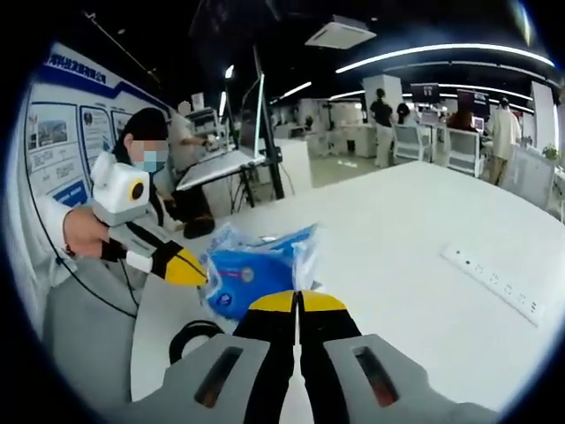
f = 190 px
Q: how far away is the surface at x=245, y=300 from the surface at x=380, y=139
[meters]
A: 3.542 m
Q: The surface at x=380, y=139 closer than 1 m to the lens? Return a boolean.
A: false
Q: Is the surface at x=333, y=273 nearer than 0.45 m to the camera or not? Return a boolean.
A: true
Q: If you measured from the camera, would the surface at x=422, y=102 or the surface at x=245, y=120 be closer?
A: the surface at x=245, y=120
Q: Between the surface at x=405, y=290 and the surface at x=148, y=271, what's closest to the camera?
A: the surface at x=148, y=271
